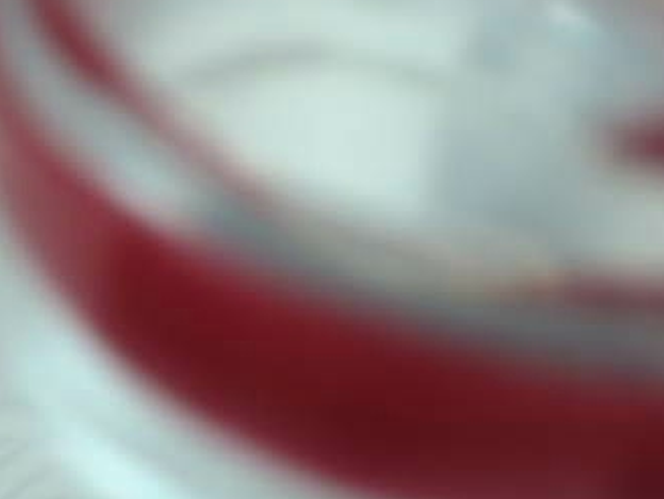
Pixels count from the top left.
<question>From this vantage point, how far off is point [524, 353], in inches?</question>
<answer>13.3 inches</answer>
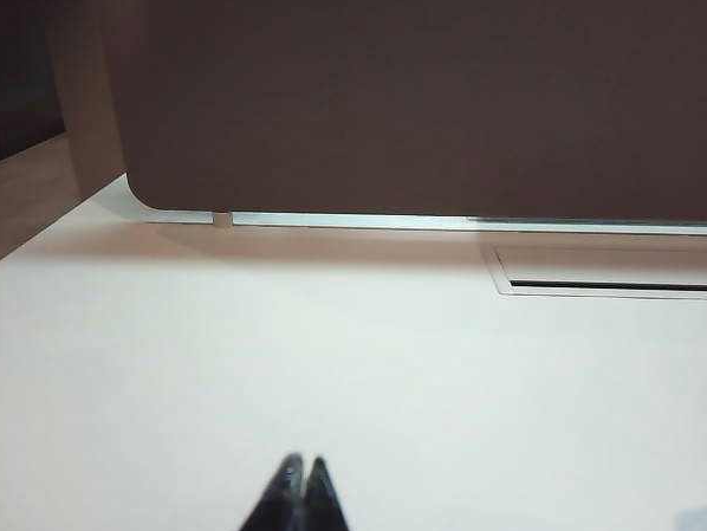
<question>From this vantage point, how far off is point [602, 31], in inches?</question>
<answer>20.1 inches</answer>
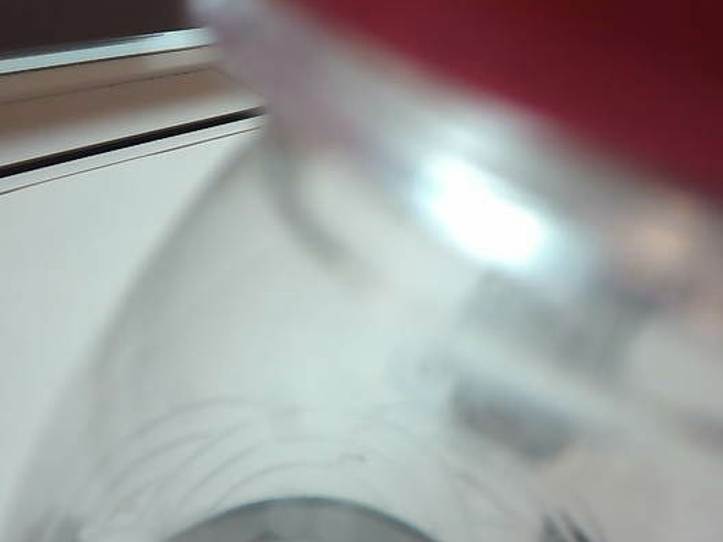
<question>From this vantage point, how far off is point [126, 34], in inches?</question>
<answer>21.2 inches</answer>
